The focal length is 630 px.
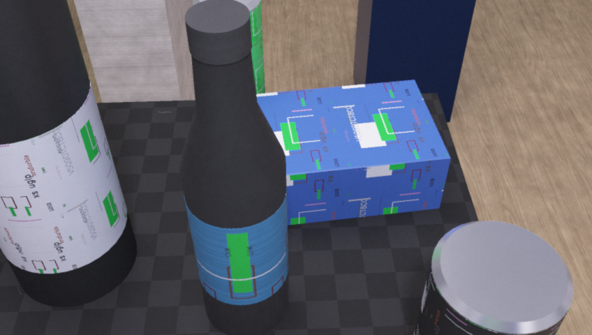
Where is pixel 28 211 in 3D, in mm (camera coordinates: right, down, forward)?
(-160, 26, 378)

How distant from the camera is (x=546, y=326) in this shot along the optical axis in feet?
1.034

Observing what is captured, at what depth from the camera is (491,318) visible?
0.315 m

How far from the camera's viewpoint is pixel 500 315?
0.316 meters

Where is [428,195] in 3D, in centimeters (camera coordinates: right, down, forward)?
(10.5, 2.2, 50.1)

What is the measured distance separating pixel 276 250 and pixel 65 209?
0.432 ft

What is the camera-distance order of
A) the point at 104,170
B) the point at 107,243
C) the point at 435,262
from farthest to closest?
the point at 107,243 → the point at 104,170 → the point at 435,262

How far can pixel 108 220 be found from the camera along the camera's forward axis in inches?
16.66

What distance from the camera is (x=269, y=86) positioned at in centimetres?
217.0

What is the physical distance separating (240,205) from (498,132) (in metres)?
1.788

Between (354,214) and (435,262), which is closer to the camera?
(435,262)

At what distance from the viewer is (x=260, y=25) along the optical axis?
1.675 feet

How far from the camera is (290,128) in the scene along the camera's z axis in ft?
1.636

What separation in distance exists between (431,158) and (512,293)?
165 mm

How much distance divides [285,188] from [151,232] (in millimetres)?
175

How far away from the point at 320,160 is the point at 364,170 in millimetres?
33

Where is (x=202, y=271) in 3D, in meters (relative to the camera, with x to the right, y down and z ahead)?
(-0.059, 0.066, 0.398)

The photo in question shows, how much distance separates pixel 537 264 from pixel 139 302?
10.61 inches

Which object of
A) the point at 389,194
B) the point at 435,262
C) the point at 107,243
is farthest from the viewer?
the point at 389,194

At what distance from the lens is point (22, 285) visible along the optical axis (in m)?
0.450

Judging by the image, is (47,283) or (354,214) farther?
(354,214)

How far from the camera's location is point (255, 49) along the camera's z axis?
20.28 inches

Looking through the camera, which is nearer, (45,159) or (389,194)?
(45,159)
